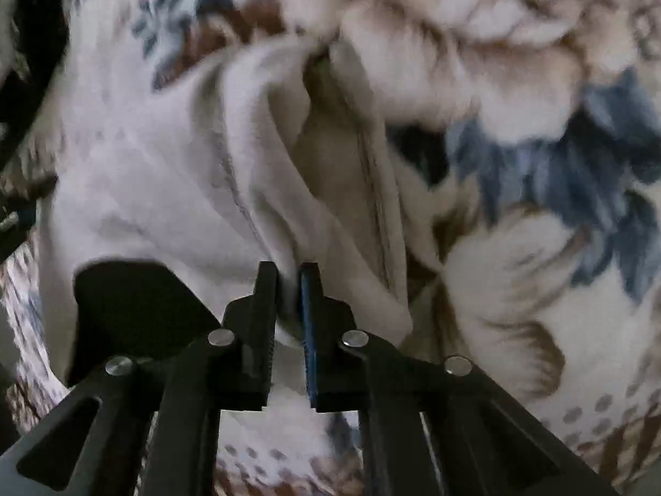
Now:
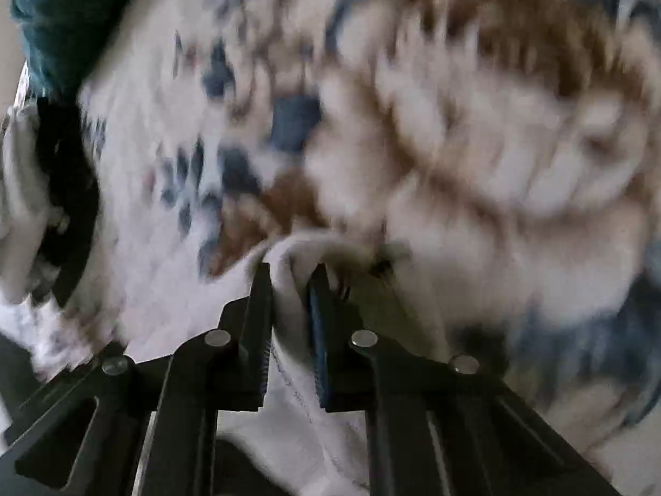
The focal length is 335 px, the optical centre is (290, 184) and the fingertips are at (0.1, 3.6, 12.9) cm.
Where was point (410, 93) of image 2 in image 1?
out of view
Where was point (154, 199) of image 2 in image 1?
[124, 33]
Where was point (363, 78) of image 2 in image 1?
out of view
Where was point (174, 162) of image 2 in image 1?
out of view
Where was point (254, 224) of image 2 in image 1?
[217, 38]
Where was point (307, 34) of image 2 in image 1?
out of view
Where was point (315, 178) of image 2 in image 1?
out of view
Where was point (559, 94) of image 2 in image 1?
out of view
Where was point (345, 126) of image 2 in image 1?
out of view
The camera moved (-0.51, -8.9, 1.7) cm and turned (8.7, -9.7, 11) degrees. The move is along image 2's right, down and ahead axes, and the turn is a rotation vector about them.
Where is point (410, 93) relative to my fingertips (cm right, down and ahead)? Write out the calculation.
In image 1: out of view, so can't triangulate
Estimated depth ~ 16.5 cm
Right of the camera ~ 6.3 cm
Down from the camera ~ -4.8 cm
From the fingertips = (right, down, depth) - fingertips = (6.3, -4.8, 16.5) - (0.1, 3.6, 12.9) = (6.2, -8.4, 3.6) cm
Is that point where the fingertips would close? no
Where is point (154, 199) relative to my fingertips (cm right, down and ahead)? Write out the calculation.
In image 1: (124, 33)
Lens distortion: too large to triangulate
Estimated depth ~ 30.2 cm
Right of the camera ~ -13.0 cm
Down from the camera ~ 1.4 cm
From the fingertips = (right, down, depth) - fingertips = (-13.0, 1.4, 30.2) - (0.1, 3.6, 12.9) = (-13.1, -2.2, 17.3) cm
Is that point where the fingertips would close? no
